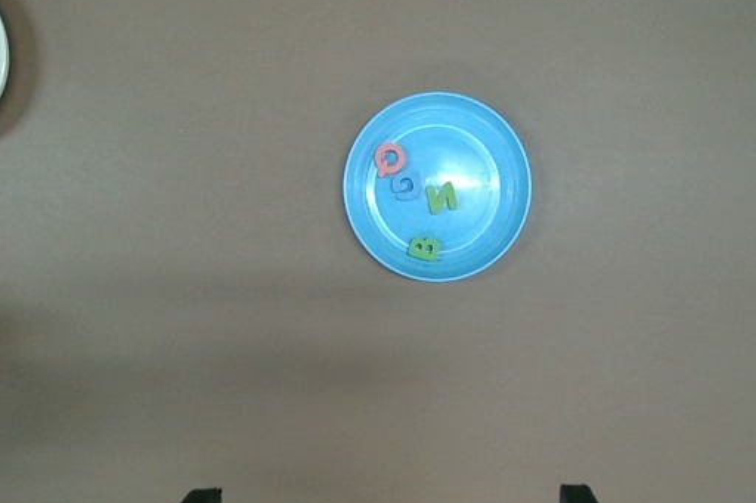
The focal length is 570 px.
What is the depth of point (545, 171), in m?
0.623
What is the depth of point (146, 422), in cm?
65.6
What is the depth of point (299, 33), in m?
0.609
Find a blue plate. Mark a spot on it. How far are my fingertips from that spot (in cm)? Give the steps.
Where the fingertips would meet: pixel (391, 496), depth ≈ 16.4 cm
Blue plate: pixel (440, 219), depth ≈ 62.3 cm
Ahead = object depth - fingertip depth = 62.3 - 16.4 = 45.9 cm
Right of the fingertips ≈ 2.4 cm
Down from the fingertips ≈ -13.5 cm
Total distance = sqrt(ahead^2 + right^2 + down^2) = sqrt(45.9^2 + 2.4^2 + (-13.5)^2) = 47.9 cm
